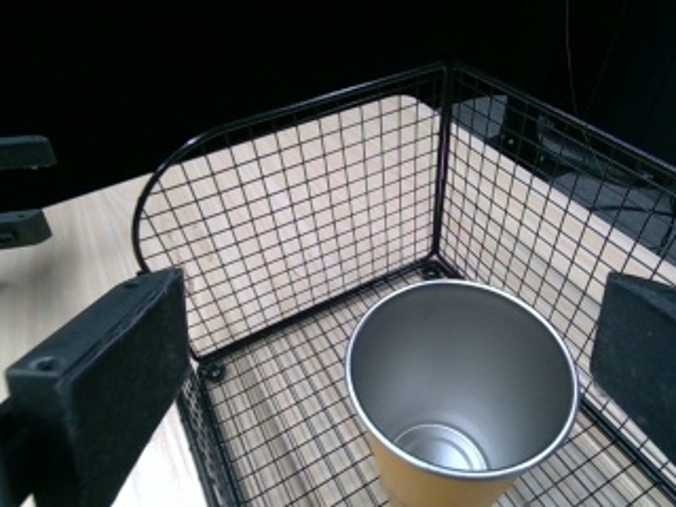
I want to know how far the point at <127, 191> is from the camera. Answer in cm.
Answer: Approximately 48.5 centimetres
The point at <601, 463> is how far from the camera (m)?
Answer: Approximately 0.251 metres
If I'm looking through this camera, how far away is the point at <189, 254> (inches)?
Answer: Approximately 16.0 inches
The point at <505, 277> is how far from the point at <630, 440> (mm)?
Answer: Approximately 135 millimetres
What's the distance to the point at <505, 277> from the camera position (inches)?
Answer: Approximately 13.9 inches
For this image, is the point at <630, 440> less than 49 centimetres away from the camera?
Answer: Yep
